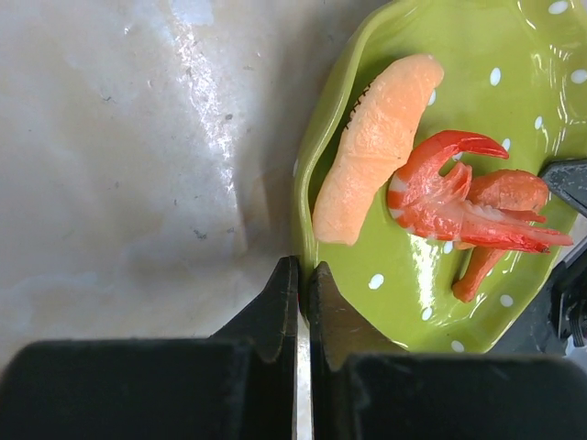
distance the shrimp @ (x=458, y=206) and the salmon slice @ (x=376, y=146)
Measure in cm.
4.7 centimeters
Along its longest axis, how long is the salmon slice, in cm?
7.3 centimeters
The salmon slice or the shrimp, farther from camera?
the shrimp
